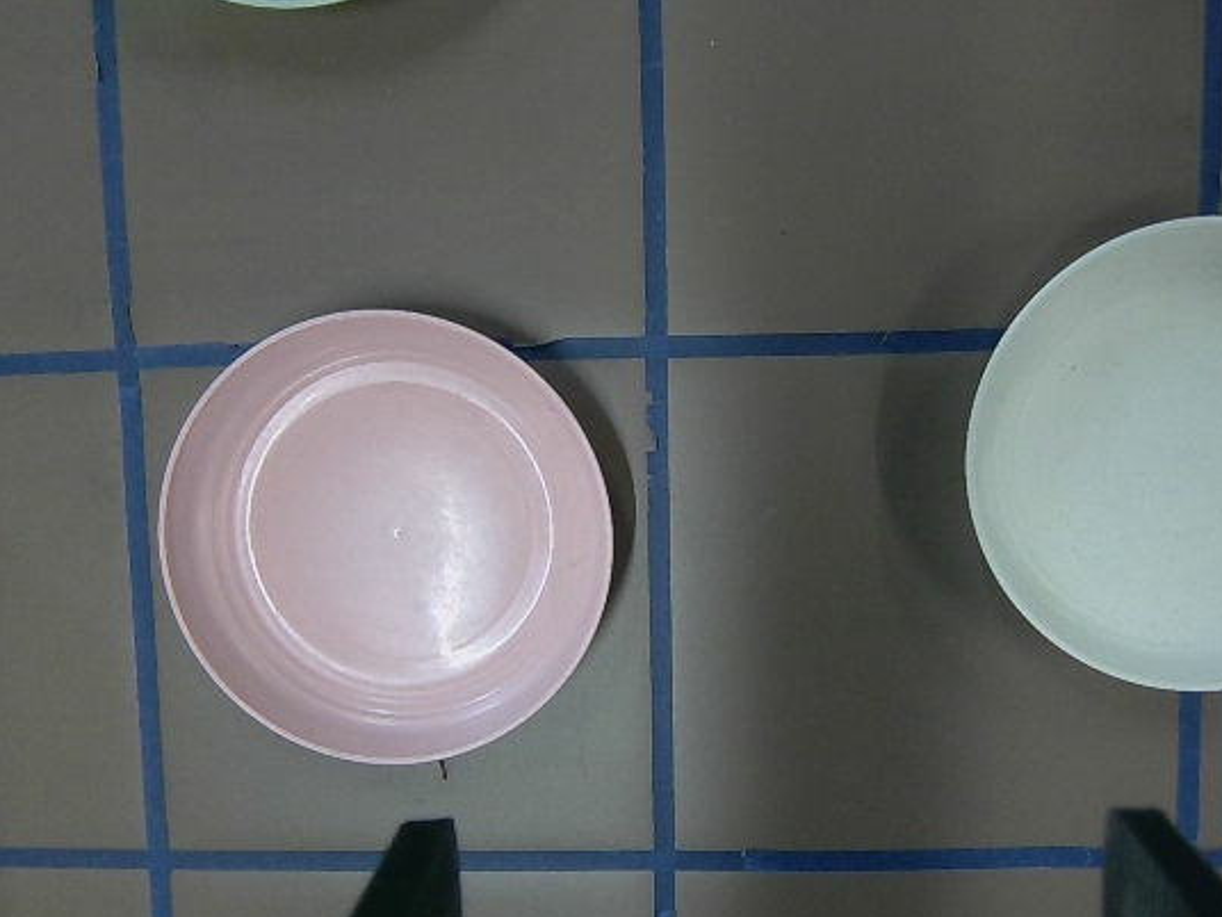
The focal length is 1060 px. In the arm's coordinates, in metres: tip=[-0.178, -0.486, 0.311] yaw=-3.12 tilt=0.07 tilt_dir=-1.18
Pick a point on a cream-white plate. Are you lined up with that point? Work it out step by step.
Cream-white plate: pixel (1200, 457)
Where the gripper would land: (742, 545)
Gap right in the image ≈ 0.202 m
Gap up in the image ≈ 0.037 m
Image right, in the arm's axes = (cos(yaw), sin(yaw)) = (cos(-3.12), sin(-3.12)) = (-1.000, -0.022)
Image up, in the arm's axes = (-sin(yaw), cos(yaw)) = (0.022, -1.000)
Move = gap right × image right + gap up × image up = 0.202 × (-1.000, -0.022) + 0.037 × (0.022, -1.000) = (-0.201, -0.041) m
Goal = tip + move = (-0.178, -0.486) + (-0.201, -0.041) = (-0.379, -0.527) m
Length of the move = √((-0.201)² + (-0.041)²) = 0.205 m
Lined up (within 0.02 m)? 0.205 ≥ 0.02, so no
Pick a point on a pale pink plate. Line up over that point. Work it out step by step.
Pale pink plate: pixel (386, 537)
Where the gripper would land: (742, 545)
Gap right in the image ≈ -0.165 m
Gap up in the image ≈ 0.008 m
Image right, in the arm's axes = (cos(yaw), sin(yaw)) = (cos(-3.12), sin(-3.12)) = (-1.000, -0.022)
Image up, in the arm's axes = (-sin(yaw), cos(yaw)) = (0.022, -1.000)
Move = gap right × image right + gap up × image up = -0.165 × (-1.000, -0.022) + 0.008 × (0.022, -1.000) = (0.165, -0.004) m
Goal = tip + move = (-0.178, -0.486) + (0.165, -0.004) = (-0.013, -0.490) m
Length of the move = √(0.165² + (-0.004)²) = 0.165 m
Lined up already (within 0.02 m)? 0.165 ≥ 0.02, so no
